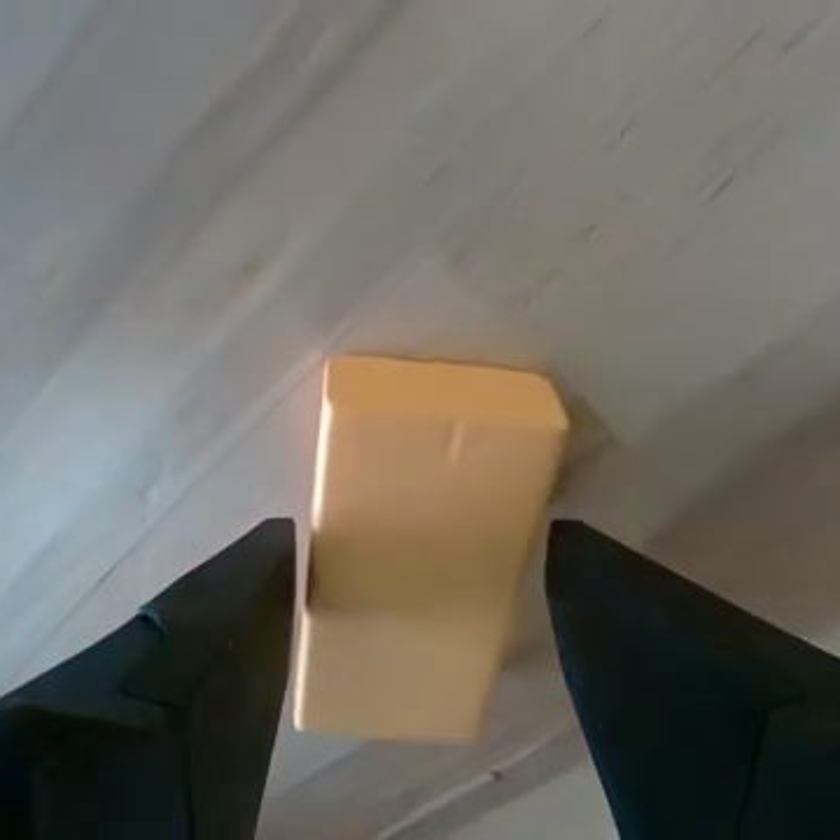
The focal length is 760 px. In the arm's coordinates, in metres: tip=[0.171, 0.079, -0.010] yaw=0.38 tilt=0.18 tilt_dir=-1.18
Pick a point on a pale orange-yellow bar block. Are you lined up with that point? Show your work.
Pale orange-yellow bar block: pixel (425, 526)
Where the gripper would land: (434, 558)
Error right in the picture ~ -0.002 m
Error up in the picture ~ 0.012 m
Picture right, in the arm's axes = (cos(yaw), sin(yaw)) = (cos(0.38), sin(0.38)) = (0.929, 0.371)
Picture up, in the arm's axes = (-sin(yaw), cos(yaw)) = (-0.371, 0.929)
Move = error right * picture right + error up * picture up = -0.002 * (0.929, 0.371) + 0.012 * (-0.371, 0.929) = (-0.006, 0.010) m
Target = tip + move = (0.171, 0.079) + (-0.006, 0.010) = (0.165, 0.089) m
Distance to move = sqrt((-0.006)**2 + 0.010**2) = 0.012 m
Lined up (within 0.02 m)? 0.012 < 0.02, so yes
